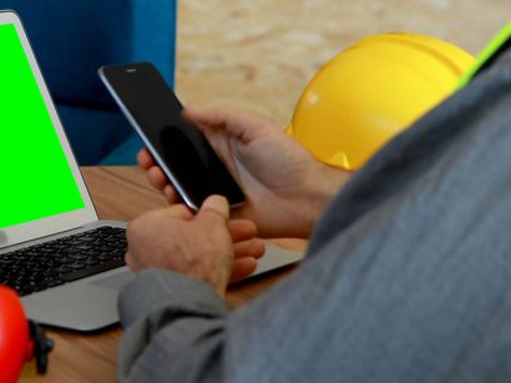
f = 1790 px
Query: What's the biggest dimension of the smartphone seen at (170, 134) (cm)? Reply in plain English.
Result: From one end to the other, the smartphone seen at (170, 134) is roughly 17 cm.
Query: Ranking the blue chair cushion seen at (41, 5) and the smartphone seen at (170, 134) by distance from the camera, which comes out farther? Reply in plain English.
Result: Comparing the blue chair cushion seen at (41, 5) with the smartphone seen at (170, 134), the object at greater depth is the blue chair cushion.
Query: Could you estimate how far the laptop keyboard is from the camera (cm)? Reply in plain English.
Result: Seen from the camera, the laptop keyboard lies at a depth of 156 cm.
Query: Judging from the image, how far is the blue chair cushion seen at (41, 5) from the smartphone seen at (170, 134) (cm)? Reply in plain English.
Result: The smartphone seen at (170, 134) lies at a distance from the blue chair cushion seen at (41, 5) of about 83 cm.
